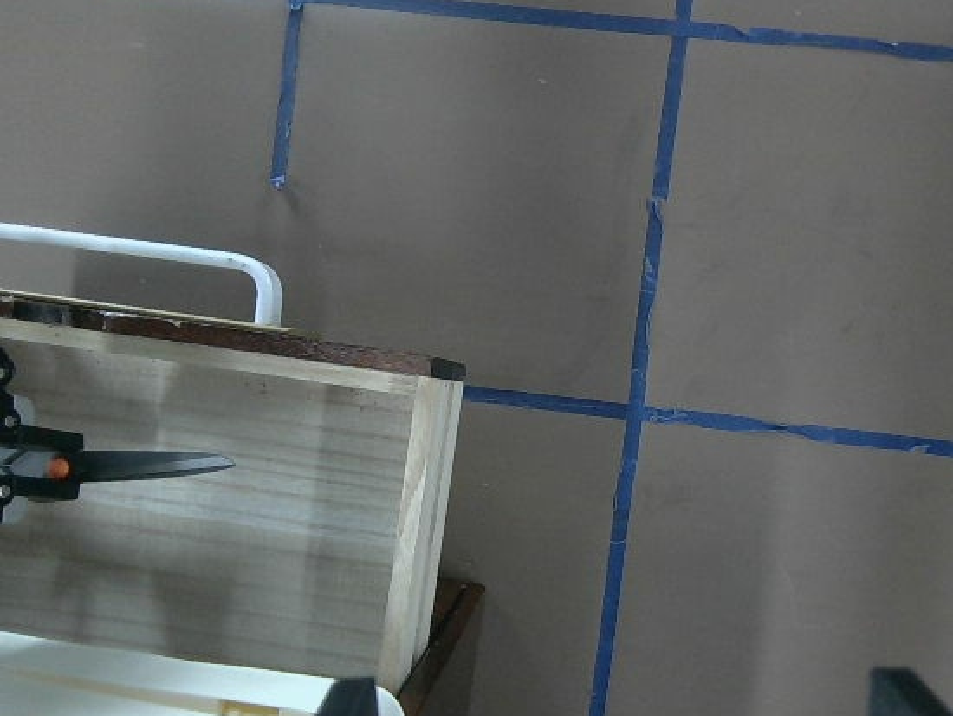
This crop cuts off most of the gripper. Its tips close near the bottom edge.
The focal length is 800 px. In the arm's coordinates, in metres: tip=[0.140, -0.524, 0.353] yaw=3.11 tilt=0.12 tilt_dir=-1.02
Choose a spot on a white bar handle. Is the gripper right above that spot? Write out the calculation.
White bar handle: pixel (267, 305)
Going straight down, the gripper lands at: (614, 492)
Error right in the picture ≈ -0.155 m
Error up in the picture ≈ 0.105 m
Picture right, in the arm's axes = (cos(yaw), sin(yaw)) = (cos(3.11), sin(3.11)) = (-1.000, 0.032)
Picture up, in the arm's axes = (-sin(yaw), cos(yaw)) = (-0.032, -1.000)
Move = error right × picture right + error up × picture up = -0.155 × (-1.000, 0.032) + 0.105 × (-0.032, -1.000) = (0.152, -0.110) m
Goal = tip + move = (0.140, -0.524) + (0.152, -0.110) = (0.292, -0.634) m
Length of the move = √(0.152² + (-0.110)²) = 0.188 m
Lined up (within 0.02 m)? 0.188 ≥ 0.02, so no
